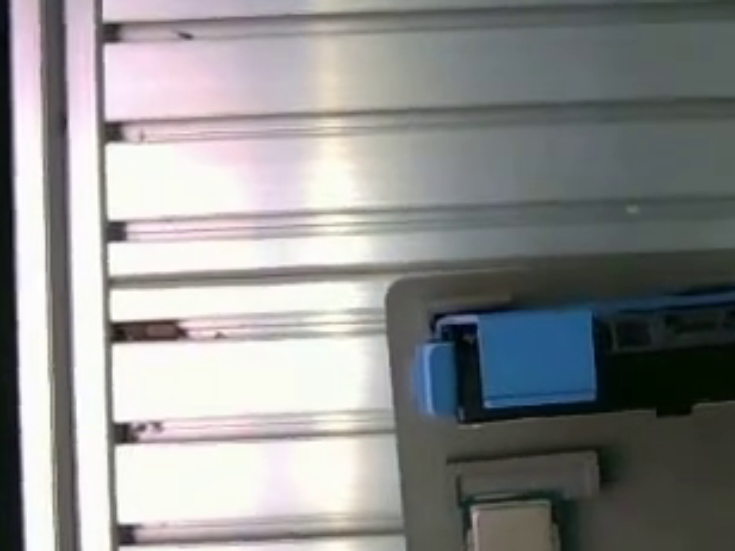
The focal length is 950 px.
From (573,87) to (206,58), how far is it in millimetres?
148

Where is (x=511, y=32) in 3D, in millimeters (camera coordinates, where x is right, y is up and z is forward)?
(58, 98, 376)

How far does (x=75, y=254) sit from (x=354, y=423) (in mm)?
130

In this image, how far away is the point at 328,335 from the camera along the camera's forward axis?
38.2cm

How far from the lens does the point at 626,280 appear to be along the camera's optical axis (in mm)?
367

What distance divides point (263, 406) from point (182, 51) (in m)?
0.147

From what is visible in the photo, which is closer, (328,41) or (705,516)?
(705,516)

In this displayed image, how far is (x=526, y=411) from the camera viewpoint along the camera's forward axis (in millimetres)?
217

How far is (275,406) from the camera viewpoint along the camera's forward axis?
384 mm

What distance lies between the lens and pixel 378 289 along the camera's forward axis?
0.380m

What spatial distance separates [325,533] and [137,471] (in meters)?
0.079

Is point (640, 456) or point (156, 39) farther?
point (156, 39)

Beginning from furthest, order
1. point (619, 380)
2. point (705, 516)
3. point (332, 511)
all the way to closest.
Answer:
1. point (332, 511)
2. point (705, 516)
3. point (619, 380)

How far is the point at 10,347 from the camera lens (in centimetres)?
126.6

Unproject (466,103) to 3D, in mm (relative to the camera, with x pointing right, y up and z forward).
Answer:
(40, 69, 378)

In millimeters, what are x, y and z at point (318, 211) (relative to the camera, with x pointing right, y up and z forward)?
(-19, 26, 384)

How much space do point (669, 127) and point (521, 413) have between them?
0.196 m

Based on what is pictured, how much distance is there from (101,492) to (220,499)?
1.86 inches

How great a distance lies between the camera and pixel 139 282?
0.393 meters

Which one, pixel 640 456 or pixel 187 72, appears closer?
pixel 640 456

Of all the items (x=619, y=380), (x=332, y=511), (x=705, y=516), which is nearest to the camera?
(x=619, y=380)

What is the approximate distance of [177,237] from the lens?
15.40 inches

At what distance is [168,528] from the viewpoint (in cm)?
39.1
